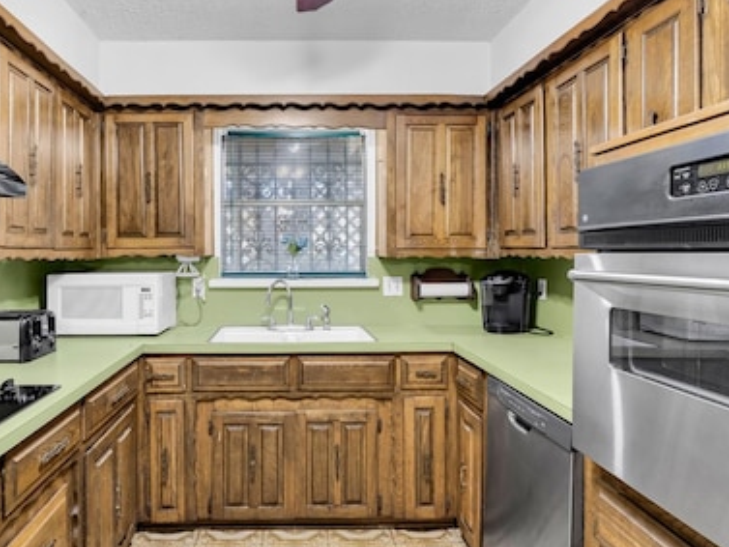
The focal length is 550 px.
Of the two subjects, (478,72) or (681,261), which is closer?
(681,261)

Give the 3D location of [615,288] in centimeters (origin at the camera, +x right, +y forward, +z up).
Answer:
(55, 130, -3)

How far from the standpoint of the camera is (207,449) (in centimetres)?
249

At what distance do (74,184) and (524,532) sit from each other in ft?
7.60

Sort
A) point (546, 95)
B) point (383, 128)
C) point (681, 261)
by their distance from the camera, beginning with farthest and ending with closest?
1. point (383, 128)
2. point (546, 95)
3. point (681, 261)

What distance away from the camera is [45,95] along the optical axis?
2109mm

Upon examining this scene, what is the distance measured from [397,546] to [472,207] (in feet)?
5.46

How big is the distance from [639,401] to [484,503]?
4.02 feet

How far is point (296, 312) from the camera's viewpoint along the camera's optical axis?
10.2 ft

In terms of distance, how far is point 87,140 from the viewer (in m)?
2.57

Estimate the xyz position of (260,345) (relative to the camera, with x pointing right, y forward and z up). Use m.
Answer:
(-0.49, 2.48, -0.32)

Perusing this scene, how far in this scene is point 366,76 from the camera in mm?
3005

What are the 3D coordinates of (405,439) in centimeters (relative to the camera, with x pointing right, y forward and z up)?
(17, 260, -76)

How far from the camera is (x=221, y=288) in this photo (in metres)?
3.05

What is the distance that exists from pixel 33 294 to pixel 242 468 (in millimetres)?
1369

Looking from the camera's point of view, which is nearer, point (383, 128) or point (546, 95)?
point (546, 95)

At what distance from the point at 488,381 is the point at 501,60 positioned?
1711 mm

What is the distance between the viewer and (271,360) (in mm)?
2507

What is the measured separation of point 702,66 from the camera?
1549 millimetres

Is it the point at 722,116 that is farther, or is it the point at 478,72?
the point at 478,72

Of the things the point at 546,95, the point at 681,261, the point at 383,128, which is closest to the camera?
the point at 681,261

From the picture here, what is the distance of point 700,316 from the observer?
107cm

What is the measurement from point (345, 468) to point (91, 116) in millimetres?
2126
